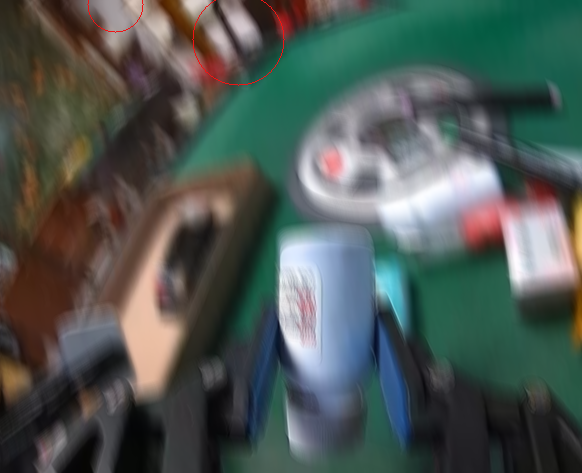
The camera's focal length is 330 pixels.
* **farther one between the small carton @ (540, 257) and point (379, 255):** Point (379, 255)
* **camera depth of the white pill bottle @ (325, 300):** 3.8 inches
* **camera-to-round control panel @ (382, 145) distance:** 11.0 inches
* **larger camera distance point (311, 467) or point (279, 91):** Point (279, 91)
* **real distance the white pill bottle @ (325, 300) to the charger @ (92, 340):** 6.4 inches
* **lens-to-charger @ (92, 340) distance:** 6.8 inches
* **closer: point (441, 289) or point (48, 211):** Point (441, 289)
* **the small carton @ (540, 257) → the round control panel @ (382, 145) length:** 7.3 inches
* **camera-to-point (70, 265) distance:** 65.6 inches
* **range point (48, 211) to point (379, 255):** 117.3 inches
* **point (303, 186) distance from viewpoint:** 12.1 inches
